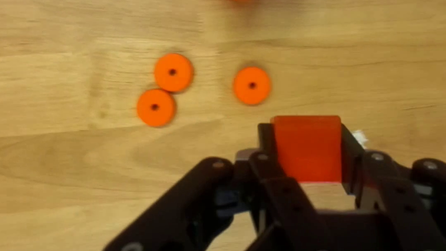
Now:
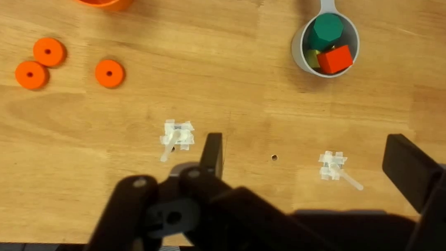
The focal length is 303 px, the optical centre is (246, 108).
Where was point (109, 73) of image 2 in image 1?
[252, 85]
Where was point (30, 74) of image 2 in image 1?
[155, 106]
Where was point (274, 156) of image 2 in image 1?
out of view
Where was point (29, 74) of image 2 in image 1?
[154, 106]
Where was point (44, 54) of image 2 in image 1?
[168, 76]
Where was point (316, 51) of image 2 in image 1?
out of view
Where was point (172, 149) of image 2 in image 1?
hidden
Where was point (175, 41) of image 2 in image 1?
[327, 23]
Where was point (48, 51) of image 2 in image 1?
[172, 72]
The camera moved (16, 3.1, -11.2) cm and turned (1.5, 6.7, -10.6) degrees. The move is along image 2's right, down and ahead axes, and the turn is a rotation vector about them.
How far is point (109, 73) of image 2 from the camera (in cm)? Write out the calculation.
In image 1: (252, 85)
Lens distortion: small
Corrected for the turn = (252, 85) rotated by (-1.5, -6.7, 10.6) degrees = (220, 91)
Disparity in x = 220 − 109 = 111 px
Pixels from centre = 220 − 246 = -26 px
Depth = (focal length × move right − pixels from centre × move ahead) / disparity = (303 × 16 − (-26) × (-11.2)) / 111 = (4848 − 291.2) / 111 = 4556.8 / 111 = 41.1 cm
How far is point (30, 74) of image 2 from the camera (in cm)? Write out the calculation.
In image 1: (155, 106)
Lens distortion: small
Corrected for the turn = (155, 106) rotated by (-1.5, -6.7, 10.6) degrees = (116, 93)
Disparity in x = 116 − 30 = 86 px
Pixels from centre = 116 − 246 = -130 px
Depth = (focal length × move right − pixels from centre × move ahead) / disparity = (303 × 16 − (-130) × (-11.2)) / 86 = (4848 − 1456) / 86 = 3392 / 86 = 39.4 cm
